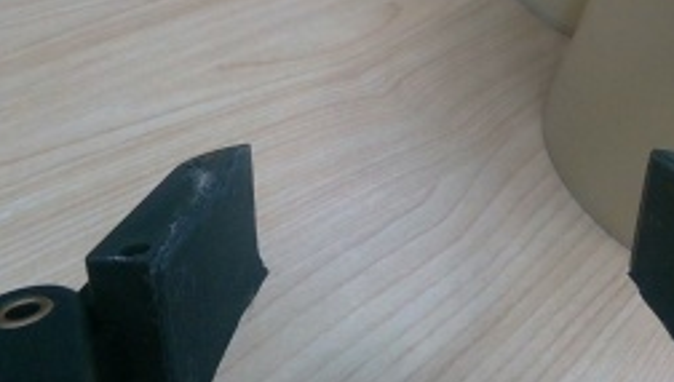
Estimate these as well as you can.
[request] Depth to the spot at pixel (426, 65), please. (in millimeters) Digits only.
[reply] 258
[request] If you measured straight from the spot at pixel (474, 113) to the spot at pixel (242, 161) with a ruler, what would you get? (in millimeters) Digits only.
[reply] 164
[request] The spot at pixel (242, 161) and the spot at pixel (151, 180): which one is nearer to the camera?
[reply] spot at pixel (242, 161)
